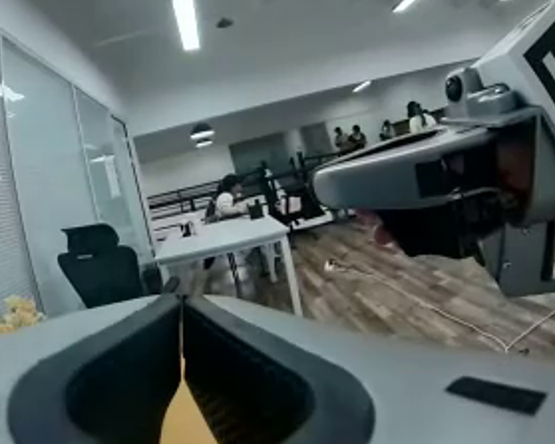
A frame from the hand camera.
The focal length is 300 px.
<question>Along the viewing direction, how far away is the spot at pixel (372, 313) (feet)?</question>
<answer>7.5</answer>
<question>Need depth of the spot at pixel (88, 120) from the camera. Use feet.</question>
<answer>7.5</answer>
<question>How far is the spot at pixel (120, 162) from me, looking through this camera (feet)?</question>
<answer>10.4</answer>
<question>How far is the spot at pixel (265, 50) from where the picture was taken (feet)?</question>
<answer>13.3</answer>
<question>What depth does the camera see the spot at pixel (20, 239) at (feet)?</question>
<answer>3.9</answer>
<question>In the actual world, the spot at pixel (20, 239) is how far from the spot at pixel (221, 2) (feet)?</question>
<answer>12.4</answer>
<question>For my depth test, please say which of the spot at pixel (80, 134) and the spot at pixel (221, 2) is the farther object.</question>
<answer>spot at pixel (221, 2)</answer>
